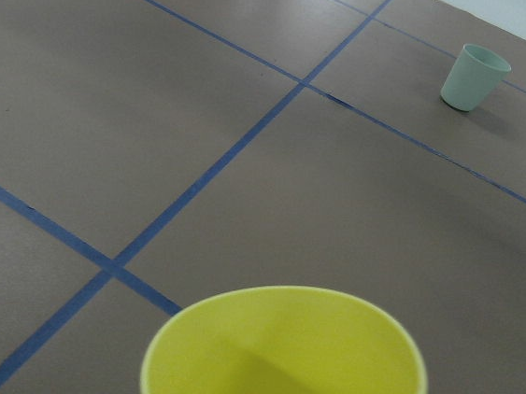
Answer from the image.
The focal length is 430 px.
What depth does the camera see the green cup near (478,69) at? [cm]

64.6 centimetres.

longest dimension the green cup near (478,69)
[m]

0.101 metres.

